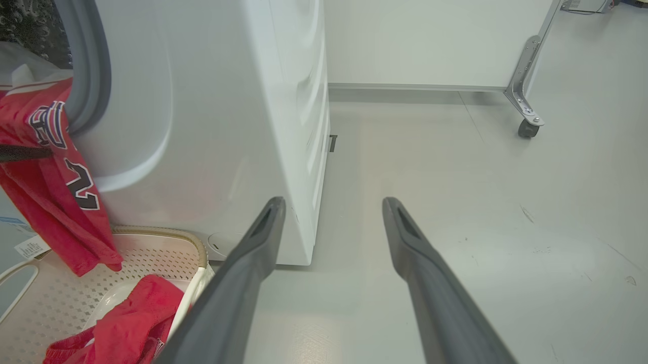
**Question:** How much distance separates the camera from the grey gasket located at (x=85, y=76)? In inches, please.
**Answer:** Around 8.3 inches.

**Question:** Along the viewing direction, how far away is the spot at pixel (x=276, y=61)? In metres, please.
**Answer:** About 0.211 metres from the camera.

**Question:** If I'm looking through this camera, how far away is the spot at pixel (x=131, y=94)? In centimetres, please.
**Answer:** Roughly 22.6 centimetres.

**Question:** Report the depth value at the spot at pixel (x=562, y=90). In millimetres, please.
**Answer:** Around 877 millimetres.

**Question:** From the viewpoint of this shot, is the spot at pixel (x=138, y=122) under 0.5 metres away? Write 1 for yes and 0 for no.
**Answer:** 1

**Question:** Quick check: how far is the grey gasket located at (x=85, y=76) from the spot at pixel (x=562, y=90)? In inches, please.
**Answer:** That's roughly 51.3 inches.

